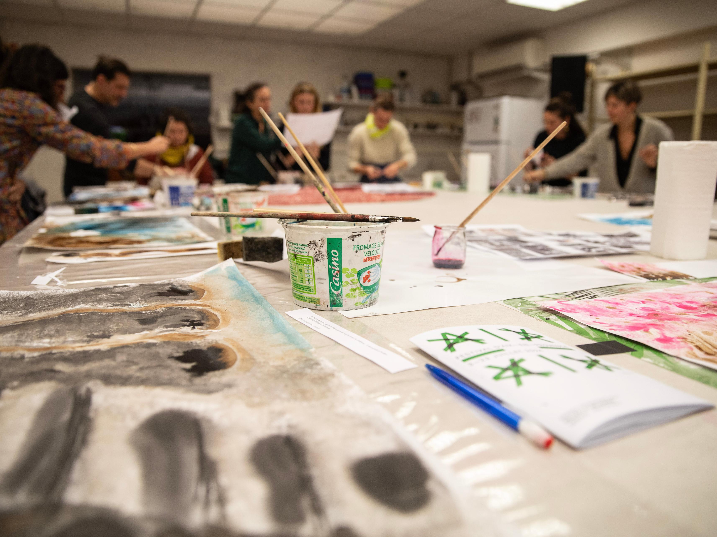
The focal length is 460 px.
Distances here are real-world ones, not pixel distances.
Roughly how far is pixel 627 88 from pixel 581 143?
0.96 metres

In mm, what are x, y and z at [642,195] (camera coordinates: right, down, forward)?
(1463, -378, 2358)

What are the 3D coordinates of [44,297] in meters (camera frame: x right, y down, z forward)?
(-0.45, 0.04, 0.68)

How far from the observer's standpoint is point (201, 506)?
281 mm

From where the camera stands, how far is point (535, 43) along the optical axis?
541cm

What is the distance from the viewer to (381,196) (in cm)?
220

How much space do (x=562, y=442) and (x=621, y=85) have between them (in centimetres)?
283

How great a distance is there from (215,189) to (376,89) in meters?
4.78

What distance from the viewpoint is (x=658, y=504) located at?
11.2 inches

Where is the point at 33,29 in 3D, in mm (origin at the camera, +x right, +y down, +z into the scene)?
(-3446, -2535, 5002)

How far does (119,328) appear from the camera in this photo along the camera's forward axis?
56 cm

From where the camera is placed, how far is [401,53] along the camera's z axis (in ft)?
21.8

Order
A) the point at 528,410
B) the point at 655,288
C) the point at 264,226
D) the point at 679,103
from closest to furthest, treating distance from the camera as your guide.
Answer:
the point at 528,410 → the point at 655,288 → the point at 264,226 → the point at 679,103

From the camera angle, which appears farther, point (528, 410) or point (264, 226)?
point (264, 226)

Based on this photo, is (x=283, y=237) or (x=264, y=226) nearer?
(x=283, y=237)

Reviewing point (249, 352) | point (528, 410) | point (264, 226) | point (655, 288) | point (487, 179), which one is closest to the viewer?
point (528, 410)

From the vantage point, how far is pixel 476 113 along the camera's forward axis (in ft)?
19.6

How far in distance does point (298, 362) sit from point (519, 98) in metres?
5.86

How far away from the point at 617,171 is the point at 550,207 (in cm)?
117

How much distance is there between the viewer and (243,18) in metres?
4.99

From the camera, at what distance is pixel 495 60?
5759 mm

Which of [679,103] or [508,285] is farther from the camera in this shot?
[679,103]

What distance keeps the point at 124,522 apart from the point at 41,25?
21.0 ft
